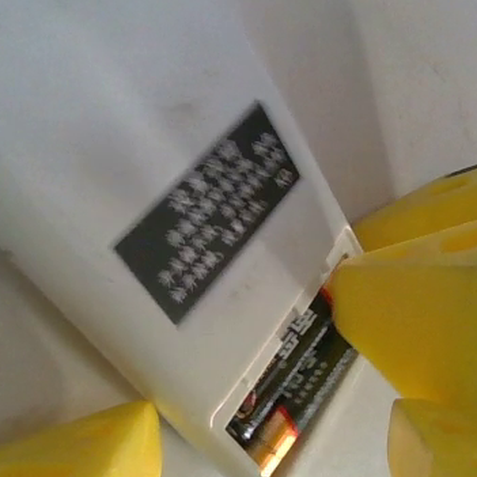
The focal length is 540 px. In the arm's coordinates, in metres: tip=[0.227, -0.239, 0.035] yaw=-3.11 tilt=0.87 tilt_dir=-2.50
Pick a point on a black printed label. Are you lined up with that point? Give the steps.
Black printed label: pixel (181, 245)
Spot straight below the gripper: (250, 417)
Offset right in the picture ≈ -0.017 m
Offset up in the picture ≈ 0.033 m
Picture right, in the arm's axes = (cos(yaw), sin(yaw)) = (cos(-3.11), sin(-3.11)) = (-1.000, -0.032)
Picture up, in the arm's axes = (-sin(yaw), cos(yaw)) = (0.032, -1.000)
Move = offset right × picture right + offset up × picture up = -0.017 × (-1.000, -0.032) + 0.033 × (0.032, -1.000) = (0.018, -0.032) m
Target = tip + move = (0.227, -0.239) + (0.018, -0.032) = (0.245, -0.271) m
Length of the move = √(0.018² + (-0.032)²) = 0.037 m
Lined up (within 0.02 m)? 0.037 ≥ 0.02, so no
